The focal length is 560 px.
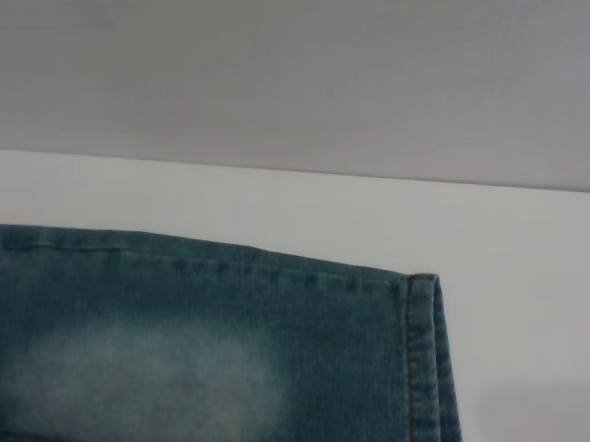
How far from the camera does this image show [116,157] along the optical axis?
1.412 ft
